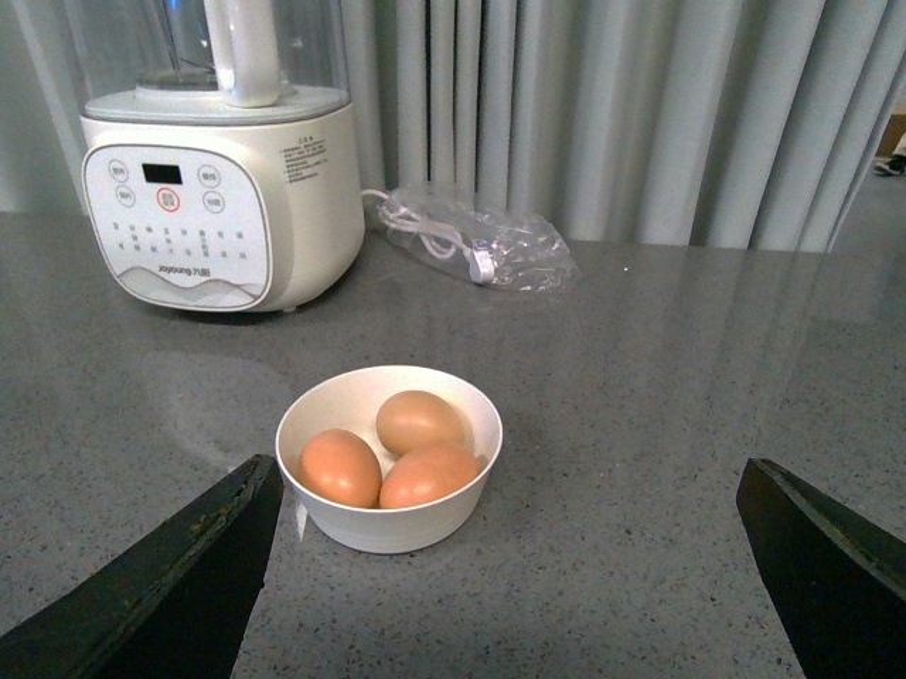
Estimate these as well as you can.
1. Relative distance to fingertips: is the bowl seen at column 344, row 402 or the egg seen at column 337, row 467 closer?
egg
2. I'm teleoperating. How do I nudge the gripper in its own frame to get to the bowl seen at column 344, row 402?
left: 7.5 cm / down: 13.2 cm / forward: 20.4 cm
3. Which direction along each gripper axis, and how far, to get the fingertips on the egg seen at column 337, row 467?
left: 6.7 cm / down: 12.5 cm / forward: 13.9 cm
